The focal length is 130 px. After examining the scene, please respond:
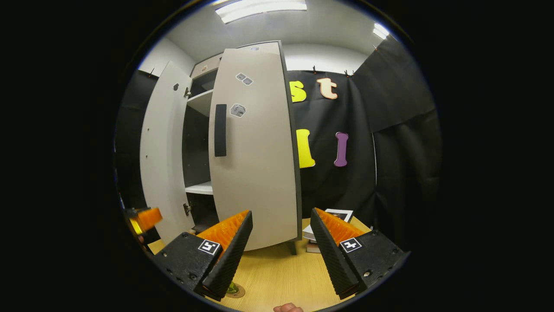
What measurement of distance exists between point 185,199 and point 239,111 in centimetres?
52.2

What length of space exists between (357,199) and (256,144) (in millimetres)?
917

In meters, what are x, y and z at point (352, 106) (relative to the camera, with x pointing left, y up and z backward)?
(-0.585, 0.529, -0.785)

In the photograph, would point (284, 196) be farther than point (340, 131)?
No

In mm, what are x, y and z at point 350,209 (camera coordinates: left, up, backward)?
(-572, -381, -843)

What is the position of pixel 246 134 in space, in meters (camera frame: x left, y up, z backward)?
(0.073, 0.085, -0.292)

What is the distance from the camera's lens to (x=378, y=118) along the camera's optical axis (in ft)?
2.20

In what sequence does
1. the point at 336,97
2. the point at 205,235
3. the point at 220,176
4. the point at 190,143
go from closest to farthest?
the point at 205,235 < the point at 220,176 < the point at 190,143 < the point at 336,97

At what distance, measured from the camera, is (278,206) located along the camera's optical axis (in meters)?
0.32

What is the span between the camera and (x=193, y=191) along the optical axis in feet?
1.57

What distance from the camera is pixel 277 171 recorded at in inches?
12.64

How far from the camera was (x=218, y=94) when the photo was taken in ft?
0.84

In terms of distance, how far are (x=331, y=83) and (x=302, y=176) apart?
34.90 inches

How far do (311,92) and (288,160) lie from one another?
2.608ft

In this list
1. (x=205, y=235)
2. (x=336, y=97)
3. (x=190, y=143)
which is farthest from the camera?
(x=336, y=97)

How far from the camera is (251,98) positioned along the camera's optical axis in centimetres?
29.1

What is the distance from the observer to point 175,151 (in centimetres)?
44.4

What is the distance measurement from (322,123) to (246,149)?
70.3 cm

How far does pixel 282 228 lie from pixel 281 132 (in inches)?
11.49

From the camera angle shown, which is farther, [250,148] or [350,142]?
[350,142]

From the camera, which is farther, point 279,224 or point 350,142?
point 350,142

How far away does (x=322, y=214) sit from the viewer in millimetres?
128

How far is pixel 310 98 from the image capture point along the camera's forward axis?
80.1 cm
